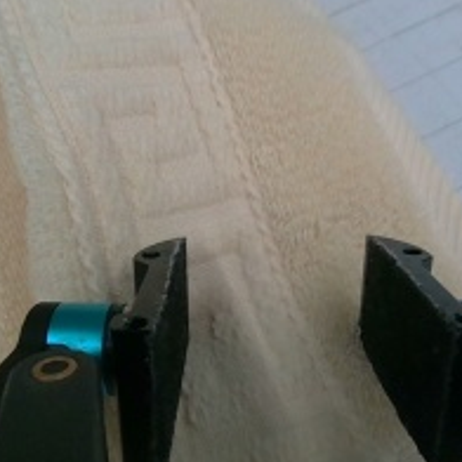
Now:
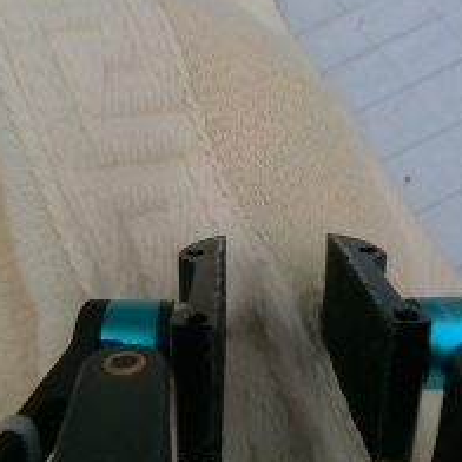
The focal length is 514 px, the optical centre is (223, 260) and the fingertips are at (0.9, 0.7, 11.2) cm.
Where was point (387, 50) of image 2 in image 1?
[376, 2]
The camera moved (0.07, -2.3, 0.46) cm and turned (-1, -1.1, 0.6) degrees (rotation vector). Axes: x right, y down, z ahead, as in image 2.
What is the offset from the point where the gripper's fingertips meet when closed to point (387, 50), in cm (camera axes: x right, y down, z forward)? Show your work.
In image 1: (376, 2)
Lens distortion: small
Corrected for the turn = (376, 2) rotated by (1, 1.1, -0.6) degrees = (385, -13)
Disparity in y = -13 - 50 = -63 px
Pixels from centre = -13 - 260 = -273 px
Depth = (focal length * move down - pixels from centre * move ahead) / disparity = (514 * (-2.3) - (-273) * 0.46) / (-63) = (-1182.2 - (-125.58)) / (-63) = -1056.62 / (-63) = 16.8 cm
Right of the camera = (x - centre x) * depth / focal length = (387 - 223) * 16.8 / 514 = 5.4 cm
Down from the camera = (y - centre y) * depth / focal length = (50 - 260) * 16.8 / 514 = -6.9 cm
From the fingertips = (right, down, depth) - fingertips = (5.4, -6.9, 16.8) - (0.9, 0.7, 11.2) = (4.5, -7.6, 5.6) cm
Would closing now pinch that exact spot? no
